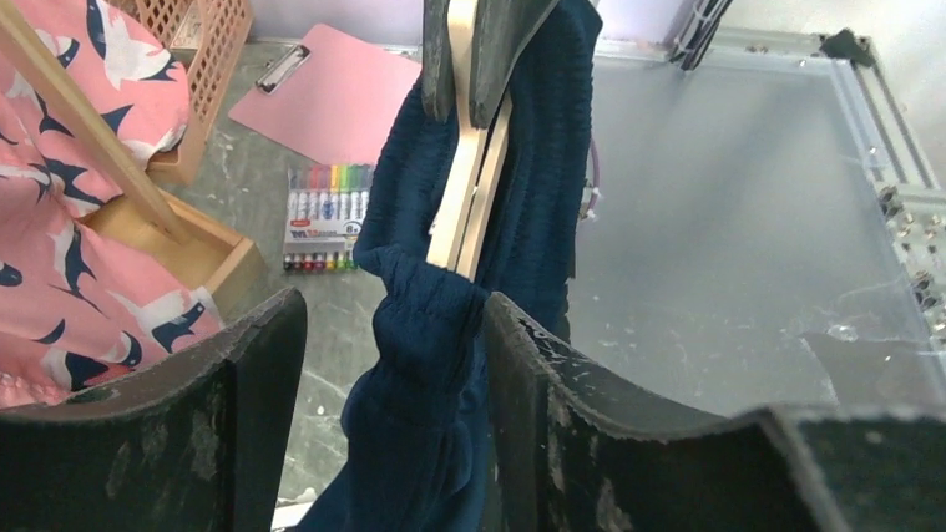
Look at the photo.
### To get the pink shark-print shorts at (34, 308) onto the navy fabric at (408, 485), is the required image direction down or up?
down

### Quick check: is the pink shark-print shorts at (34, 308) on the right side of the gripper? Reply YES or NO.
NO

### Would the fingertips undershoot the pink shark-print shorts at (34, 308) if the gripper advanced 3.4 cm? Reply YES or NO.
YES

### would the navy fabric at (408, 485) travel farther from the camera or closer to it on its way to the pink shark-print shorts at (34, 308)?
farther

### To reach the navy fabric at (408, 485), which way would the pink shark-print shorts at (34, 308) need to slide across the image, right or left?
right

